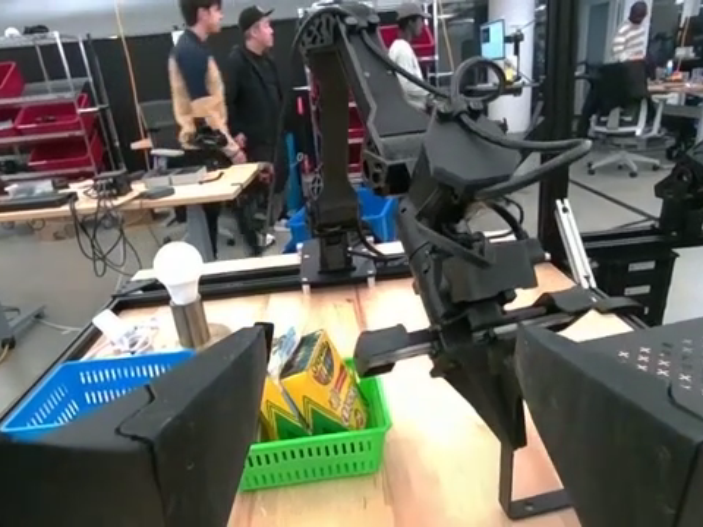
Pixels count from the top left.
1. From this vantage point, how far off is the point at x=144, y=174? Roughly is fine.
7 ft
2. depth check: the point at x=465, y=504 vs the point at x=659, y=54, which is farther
the point at x=659, y=54
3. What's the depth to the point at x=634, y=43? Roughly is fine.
12 ft
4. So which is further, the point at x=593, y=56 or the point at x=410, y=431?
the point at x=593, y=56
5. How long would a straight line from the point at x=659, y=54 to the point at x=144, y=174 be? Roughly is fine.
13 ft
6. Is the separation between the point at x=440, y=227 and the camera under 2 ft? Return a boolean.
true
